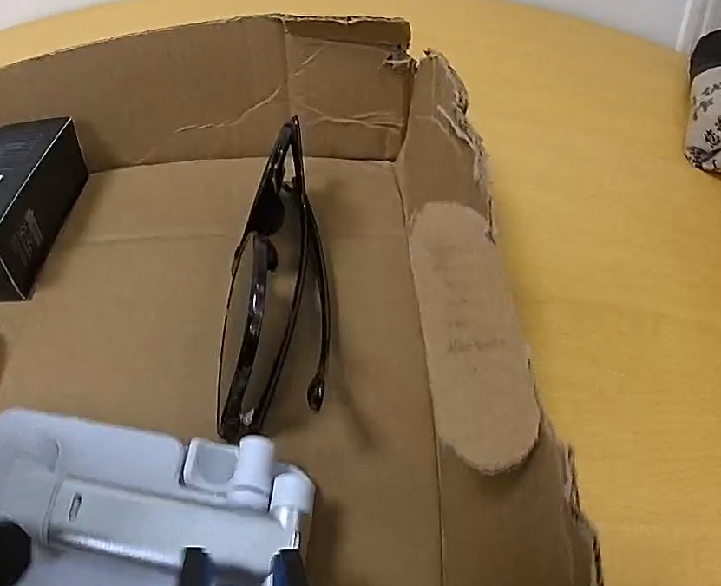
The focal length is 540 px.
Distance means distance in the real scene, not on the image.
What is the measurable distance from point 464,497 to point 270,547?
58mm

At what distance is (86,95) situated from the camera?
258 mm

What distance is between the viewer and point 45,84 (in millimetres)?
248

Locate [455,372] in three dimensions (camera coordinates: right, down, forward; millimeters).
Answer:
(23, 18, 122)

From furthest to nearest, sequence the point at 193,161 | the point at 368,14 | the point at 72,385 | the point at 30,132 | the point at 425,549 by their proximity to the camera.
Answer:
the point at 368,14
the point at 193,161
the point at 30,132
the point at 72,385
the point at 425,549

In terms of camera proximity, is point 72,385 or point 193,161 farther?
point 193,161

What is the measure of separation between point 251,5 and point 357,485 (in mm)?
560

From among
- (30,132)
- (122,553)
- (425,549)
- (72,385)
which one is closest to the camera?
(122,553)

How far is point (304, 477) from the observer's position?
0.15m

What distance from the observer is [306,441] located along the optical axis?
6.98 inches

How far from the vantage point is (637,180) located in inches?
13.56

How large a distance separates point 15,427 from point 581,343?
0.23 meters

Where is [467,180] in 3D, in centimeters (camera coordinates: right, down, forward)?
(3.6, -3.8, 17.4)

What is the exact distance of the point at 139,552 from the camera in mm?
119

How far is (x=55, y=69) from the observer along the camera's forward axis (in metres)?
0.24

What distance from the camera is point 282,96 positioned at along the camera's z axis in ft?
0.89

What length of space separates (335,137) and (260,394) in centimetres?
16.2

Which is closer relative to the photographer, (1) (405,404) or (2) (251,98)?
(1) (405,404)

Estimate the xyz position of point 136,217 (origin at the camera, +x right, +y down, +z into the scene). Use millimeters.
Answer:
(-111, -43, 255)

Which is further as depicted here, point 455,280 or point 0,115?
point 0,115

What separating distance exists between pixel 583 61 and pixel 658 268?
1.125 ft

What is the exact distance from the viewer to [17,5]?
1.914 ft

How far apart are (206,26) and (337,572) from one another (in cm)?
25.5
